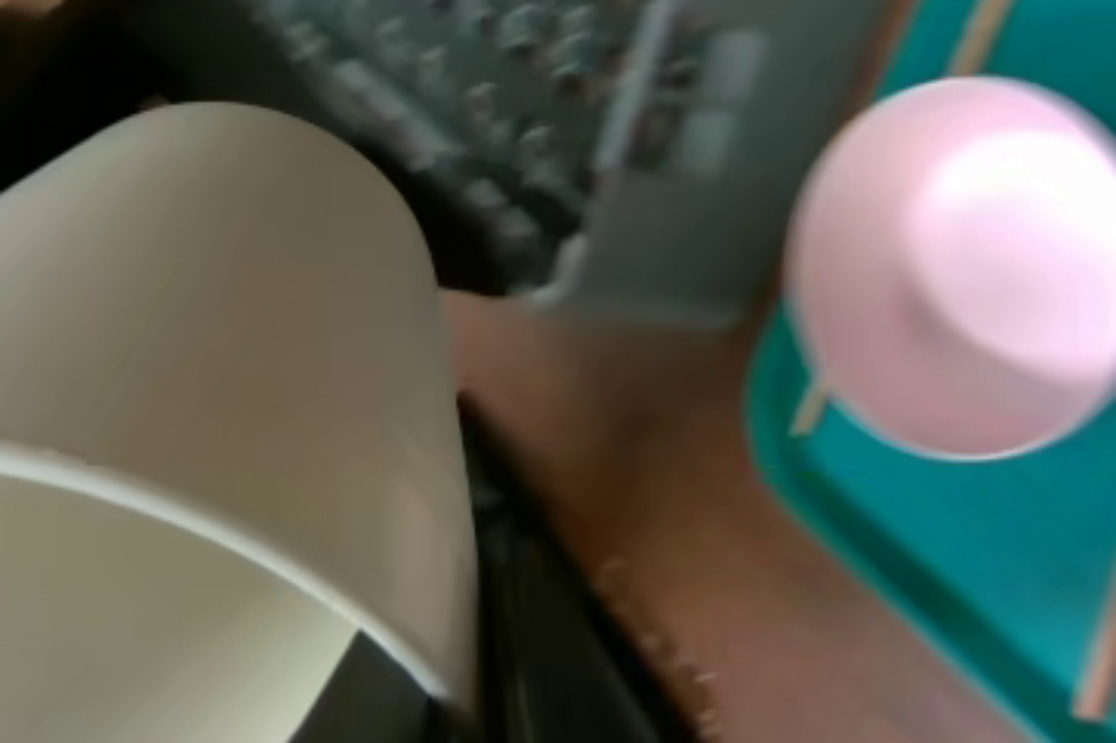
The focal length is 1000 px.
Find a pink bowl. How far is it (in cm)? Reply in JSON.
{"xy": [978, 245], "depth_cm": 33.6}
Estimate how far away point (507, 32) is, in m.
0.570
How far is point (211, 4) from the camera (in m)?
0.160
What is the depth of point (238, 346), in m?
0.077
